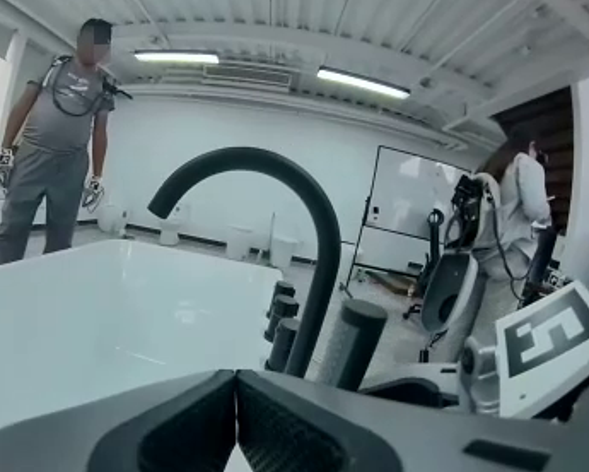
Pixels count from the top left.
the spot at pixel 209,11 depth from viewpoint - 2.2 metres
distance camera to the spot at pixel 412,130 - 3.9 metres
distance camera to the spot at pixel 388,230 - 2.8 metres
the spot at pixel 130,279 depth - 0.9 metres
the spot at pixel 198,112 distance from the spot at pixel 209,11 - 1.8 metres
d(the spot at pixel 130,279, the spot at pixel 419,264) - 4.5 metres
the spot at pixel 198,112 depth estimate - 3.8 metres
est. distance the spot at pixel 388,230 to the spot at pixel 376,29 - 2.1 metres
